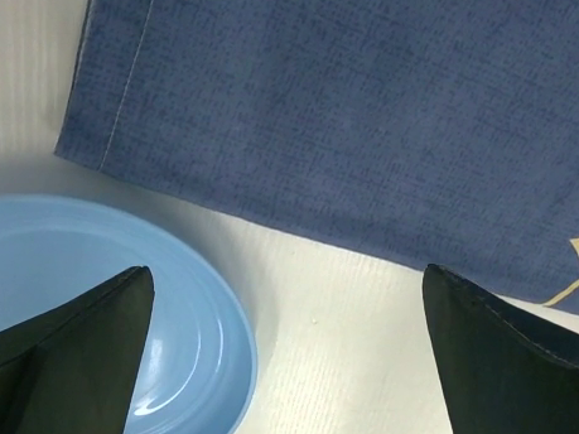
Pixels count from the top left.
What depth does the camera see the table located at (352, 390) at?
31.2 cm
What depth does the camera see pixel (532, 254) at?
27.9 cm
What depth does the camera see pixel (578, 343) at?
8.7 cm
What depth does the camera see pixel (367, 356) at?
30.0 cm
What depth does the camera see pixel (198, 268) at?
23.9 cm
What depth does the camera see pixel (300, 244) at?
25.9 cm
